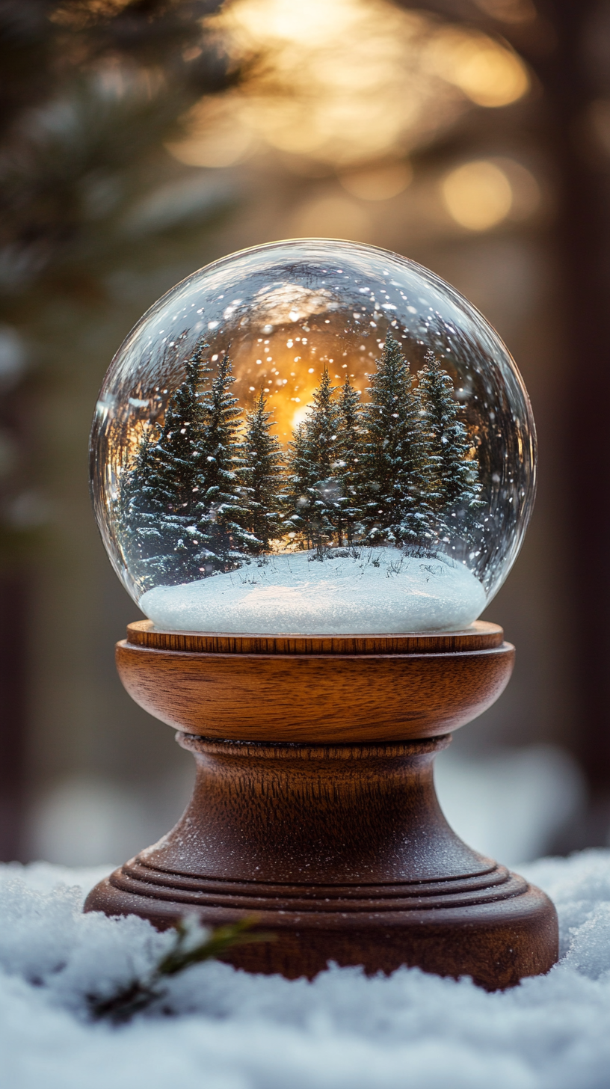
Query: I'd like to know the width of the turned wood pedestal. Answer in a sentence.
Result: For the turned wood pedestal, the width is 11.8 cm.
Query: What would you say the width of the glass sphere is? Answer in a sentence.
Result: Measured across, the glass sphere comes to 10.0 cm.
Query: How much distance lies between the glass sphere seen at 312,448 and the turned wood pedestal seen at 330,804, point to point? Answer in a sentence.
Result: A string stretched from the glass sphere seen at 312,448 to the turned wood pedestal seen at 330,804 would measure 7.9 cm.
